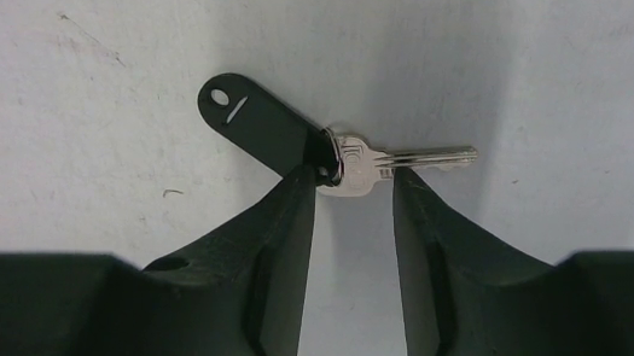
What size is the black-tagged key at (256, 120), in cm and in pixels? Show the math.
Real size ≈ 5.1 cm
Edges: (204, 84), (338, 179)
Size in pixels = √((338 - 204)² + (179 - 84)²) = 164 px
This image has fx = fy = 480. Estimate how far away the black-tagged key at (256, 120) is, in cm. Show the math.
Depth = focal length · real size / size in pixels = 480 · 5.1 / 164 = 14.9 cm
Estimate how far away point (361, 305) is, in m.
0.192
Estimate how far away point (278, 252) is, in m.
0.083
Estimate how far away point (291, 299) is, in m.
0.099
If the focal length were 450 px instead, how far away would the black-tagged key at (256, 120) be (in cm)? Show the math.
Depth = focal length · real size / size in pixels = 450 · 5.1 / 164 = 14.0 cm
